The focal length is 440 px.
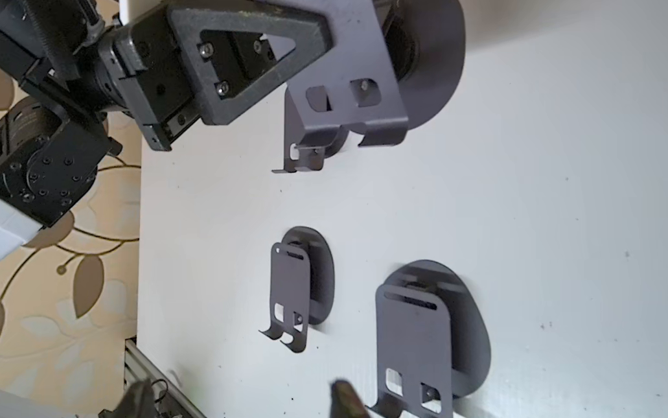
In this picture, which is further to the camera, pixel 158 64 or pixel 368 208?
pixel 368 208

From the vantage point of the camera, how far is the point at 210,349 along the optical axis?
1.871 ft

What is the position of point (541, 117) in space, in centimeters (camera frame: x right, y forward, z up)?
(11.1, 27.2, 4.9)

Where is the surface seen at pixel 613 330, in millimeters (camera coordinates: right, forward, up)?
(132, 257, -54)

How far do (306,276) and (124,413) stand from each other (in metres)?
0.32

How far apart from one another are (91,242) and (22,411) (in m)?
0.40

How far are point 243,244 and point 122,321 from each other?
1.653 ft

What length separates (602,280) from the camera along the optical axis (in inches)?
10.16

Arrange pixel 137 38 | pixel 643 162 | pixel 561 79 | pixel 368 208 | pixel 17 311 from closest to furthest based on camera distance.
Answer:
1. pixel 137 38
2. pixel 643 162
3. pixel 561 79
4. pixel 368 208
5. pixel 17 311

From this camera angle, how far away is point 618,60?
0.25 m

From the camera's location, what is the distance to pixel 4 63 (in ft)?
0.78

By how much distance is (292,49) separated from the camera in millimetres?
211

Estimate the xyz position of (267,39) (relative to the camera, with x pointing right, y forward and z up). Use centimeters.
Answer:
(-3.6, 22.5, 8.5)

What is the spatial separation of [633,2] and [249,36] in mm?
187

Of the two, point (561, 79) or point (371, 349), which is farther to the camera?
point (371, 349)

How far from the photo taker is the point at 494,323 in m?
0.30

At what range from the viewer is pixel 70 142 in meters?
0.27

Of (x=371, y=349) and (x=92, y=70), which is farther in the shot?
(x=371, y=349)

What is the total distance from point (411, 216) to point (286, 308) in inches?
6.00

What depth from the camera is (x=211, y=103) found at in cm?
23.8

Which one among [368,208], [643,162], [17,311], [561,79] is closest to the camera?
[643,162]

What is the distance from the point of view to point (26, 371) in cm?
72.7

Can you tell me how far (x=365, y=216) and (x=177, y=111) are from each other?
0.18m
